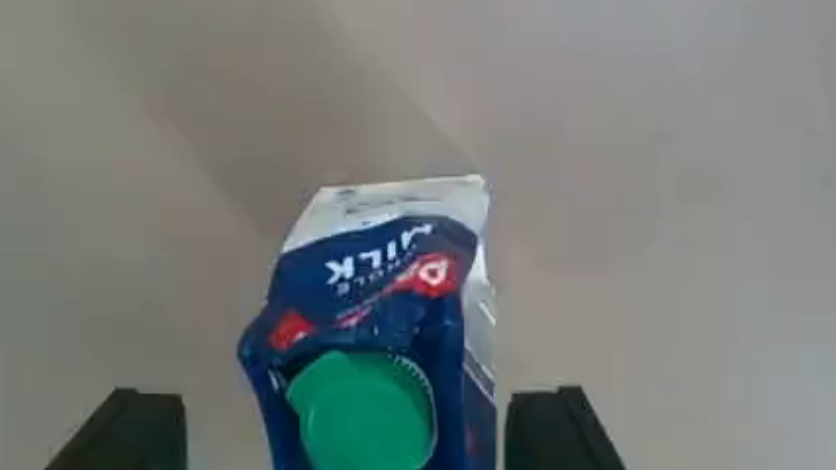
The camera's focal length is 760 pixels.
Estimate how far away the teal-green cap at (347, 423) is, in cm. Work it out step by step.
True span ≈ 3.1 cm
Endpoints: (300, 423), (433, 423)
Span in pixels = 433 - 300 = 133 px
Distance from the camera = focal length * true span / span in pixels = 760 * 3.1 / 133 = 17.7 cm
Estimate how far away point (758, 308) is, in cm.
35.9
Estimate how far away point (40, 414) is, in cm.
39.7
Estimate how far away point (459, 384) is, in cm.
18.2
